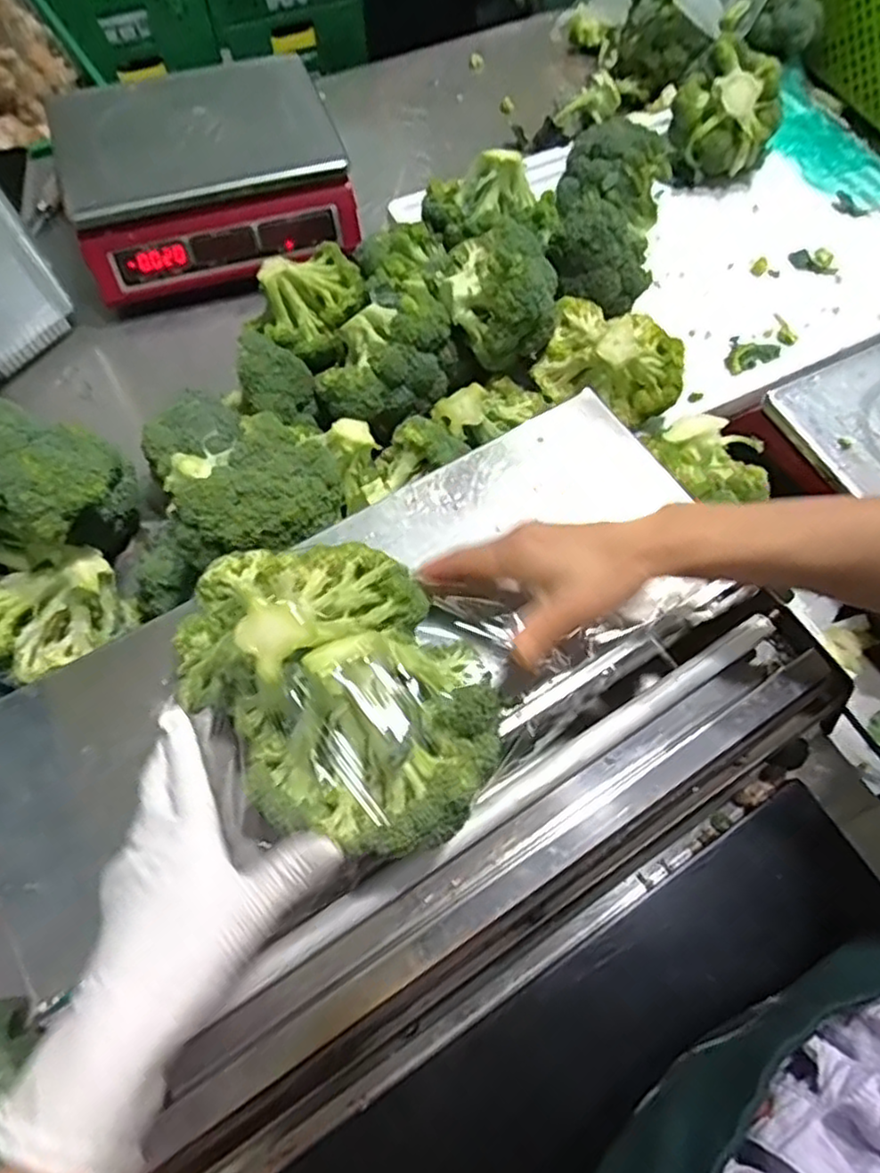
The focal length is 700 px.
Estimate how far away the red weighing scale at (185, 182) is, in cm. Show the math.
Edges: (64, 210), (346, 150)
Real size ~ 32.0 cm
Size in the image = sqrt((346 - 64)**2 + (210 - 150)**2) = 288 px
Distance = focal length * real size / size in the image = 700 * 32.0 / 288 = 77.8 cm
